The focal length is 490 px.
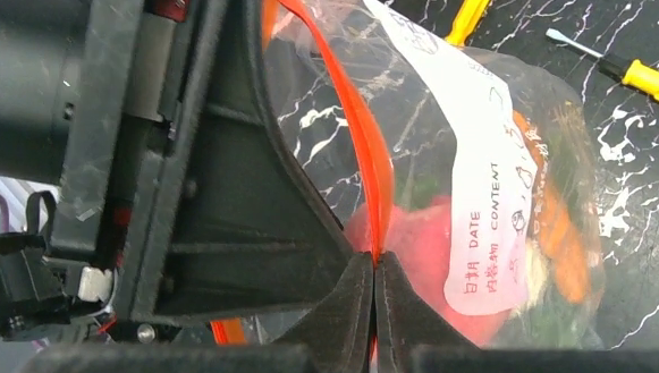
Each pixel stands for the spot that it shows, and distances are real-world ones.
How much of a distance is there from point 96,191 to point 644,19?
39.1 cm

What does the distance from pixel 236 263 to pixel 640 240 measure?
31.9 centimetres

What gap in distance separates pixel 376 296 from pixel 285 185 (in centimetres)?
5.6

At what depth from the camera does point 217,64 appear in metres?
0.134

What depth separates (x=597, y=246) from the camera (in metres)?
0.350

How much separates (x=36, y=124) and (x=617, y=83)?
0.373 meters

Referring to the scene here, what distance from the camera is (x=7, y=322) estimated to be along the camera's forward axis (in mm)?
397

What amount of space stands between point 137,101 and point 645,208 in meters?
0.354

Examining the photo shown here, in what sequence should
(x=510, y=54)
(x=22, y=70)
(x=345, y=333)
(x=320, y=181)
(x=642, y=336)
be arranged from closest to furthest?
(x=345, y=333), (x=22, y=70), (x=642, y=336), (x=510, y=54), (x=320, y=181)

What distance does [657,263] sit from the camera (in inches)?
13.20

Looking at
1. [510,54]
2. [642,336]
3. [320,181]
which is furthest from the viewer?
[320,181]

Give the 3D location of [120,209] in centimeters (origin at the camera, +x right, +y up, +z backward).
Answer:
(-5.7, -0.6, -14.3)

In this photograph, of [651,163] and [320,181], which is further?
[320,181]

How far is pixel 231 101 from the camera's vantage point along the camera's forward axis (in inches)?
5.45

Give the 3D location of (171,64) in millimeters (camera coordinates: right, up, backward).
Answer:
(-41, 32, -136)

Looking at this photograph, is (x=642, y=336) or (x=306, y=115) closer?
(x=642, y=336)

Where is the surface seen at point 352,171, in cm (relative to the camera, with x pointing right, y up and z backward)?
(2.1, 1.3, -43.3)

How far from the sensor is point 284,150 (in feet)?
0.478

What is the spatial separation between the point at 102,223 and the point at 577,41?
365mm

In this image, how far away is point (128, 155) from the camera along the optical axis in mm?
139

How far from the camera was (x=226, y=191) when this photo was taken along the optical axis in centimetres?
14.8

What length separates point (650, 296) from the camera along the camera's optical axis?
33.6cm
